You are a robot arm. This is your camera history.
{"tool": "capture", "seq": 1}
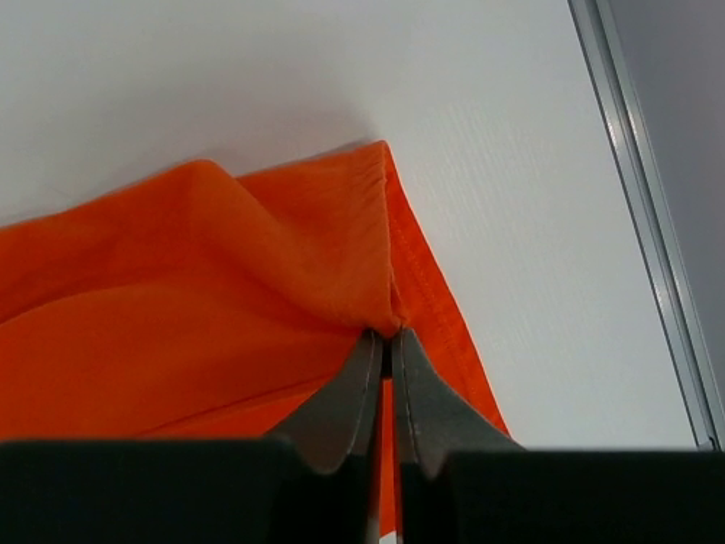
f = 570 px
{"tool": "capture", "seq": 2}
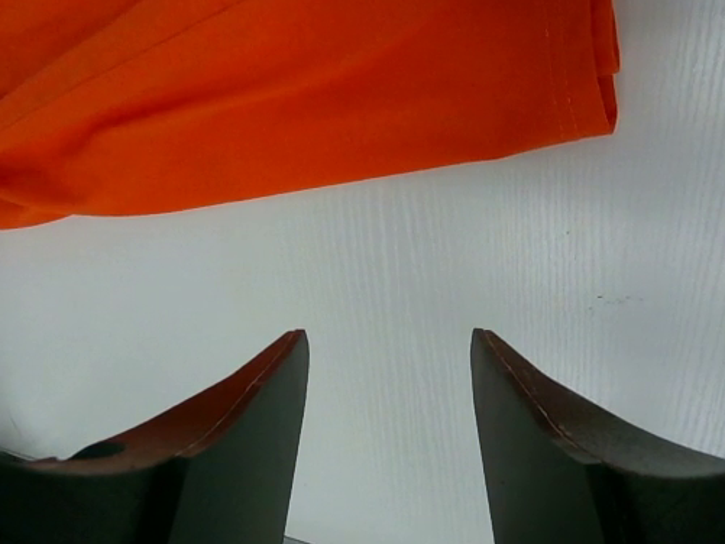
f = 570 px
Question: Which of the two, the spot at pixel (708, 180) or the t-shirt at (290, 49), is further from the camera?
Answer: It would be the t-shirt at (290, 49).

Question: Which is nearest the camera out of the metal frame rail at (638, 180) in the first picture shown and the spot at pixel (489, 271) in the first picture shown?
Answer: Should be the spot at pixel (489, 271) in the first picture shown.

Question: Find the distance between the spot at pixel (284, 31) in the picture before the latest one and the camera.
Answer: Roughly 325 mm.

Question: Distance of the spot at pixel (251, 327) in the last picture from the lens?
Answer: It's 375 mm away.

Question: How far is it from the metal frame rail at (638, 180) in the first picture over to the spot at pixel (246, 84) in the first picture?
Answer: About 297 mm apart.

